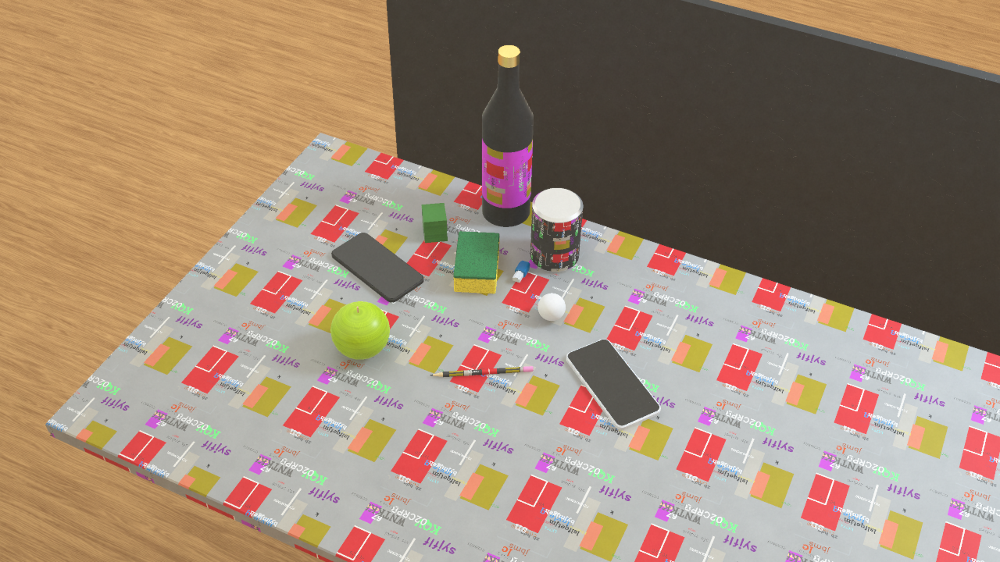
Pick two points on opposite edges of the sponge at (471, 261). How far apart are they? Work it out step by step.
Actual size ≈ 6.2 cm
Edges: (456, 261), (498, 263)
Size in the image = √((498 - 456)² + (263 - 261)²) = 42 px
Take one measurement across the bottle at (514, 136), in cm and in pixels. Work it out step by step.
Actual size ≈ 7.3 cm
Edges: (482, 136), (532, 136)
Size in the image = 532 - 482 = 50 px
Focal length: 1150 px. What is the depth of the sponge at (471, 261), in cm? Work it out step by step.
Depth = focal length × actual size / size in the image = 1150 × 6.2 / 42 = 169.8 cm
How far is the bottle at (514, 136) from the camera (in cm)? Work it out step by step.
Depth = focal length × actual size / size in the image = 1150 × 7.3 / 50 = 167.9 cm
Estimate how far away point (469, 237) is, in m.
1.717
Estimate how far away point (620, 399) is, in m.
1.543
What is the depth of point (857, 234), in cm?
191.0
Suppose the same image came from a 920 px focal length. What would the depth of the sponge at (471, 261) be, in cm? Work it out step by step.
Depth = focal length × actual size / size in the image = 920 × 6.2 / 42 = 135.8 cm
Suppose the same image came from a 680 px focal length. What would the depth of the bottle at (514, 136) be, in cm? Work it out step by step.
Depth = focal length × actual size / size in the image = 680 × 7.3 / 50 = 99.3 cm
